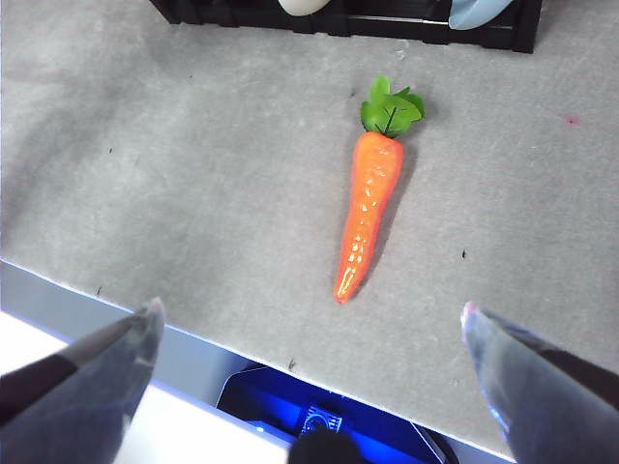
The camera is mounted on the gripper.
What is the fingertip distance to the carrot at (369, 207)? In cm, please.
22.4 centimeters.

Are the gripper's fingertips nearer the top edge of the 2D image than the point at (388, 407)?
Yes.

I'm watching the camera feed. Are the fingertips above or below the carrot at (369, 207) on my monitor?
Below.

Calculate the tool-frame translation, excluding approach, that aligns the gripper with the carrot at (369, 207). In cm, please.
Right: 4.3 centimeters and down: 3.6 centimeters.

